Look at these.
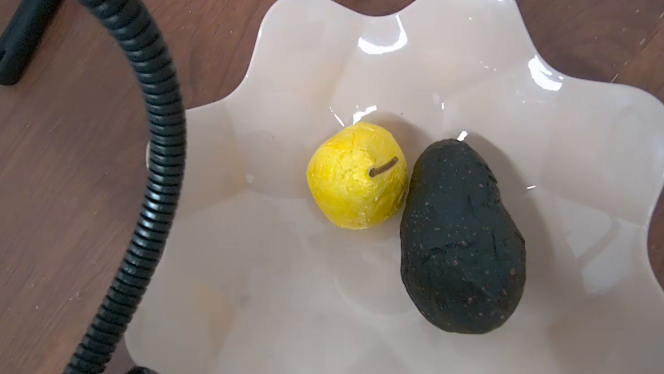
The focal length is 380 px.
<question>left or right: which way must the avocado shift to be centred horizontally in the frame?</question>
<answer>left</answer>
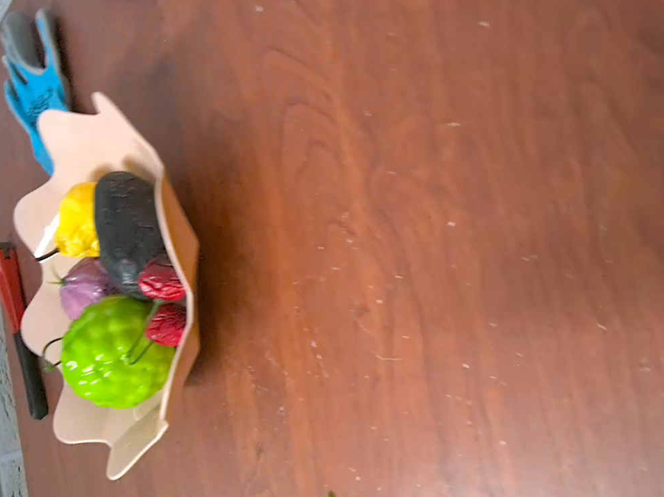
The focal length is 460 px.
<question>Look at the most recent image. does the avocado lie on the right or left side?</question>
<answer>left</answer>
